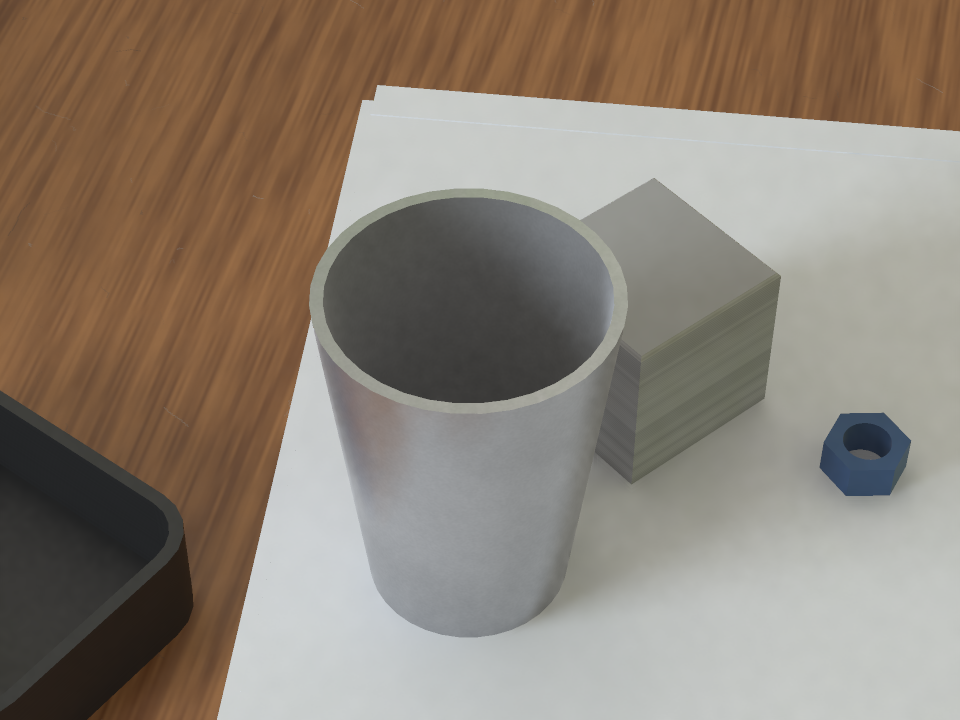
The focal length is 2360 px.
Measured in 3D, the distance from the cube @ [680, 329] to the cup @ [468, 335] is 5.2 centimeters.
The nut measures 2.1 centimeters across.
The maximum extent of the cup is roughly 10.6 centimeters.
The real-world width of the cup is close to 6.4 centimeters.
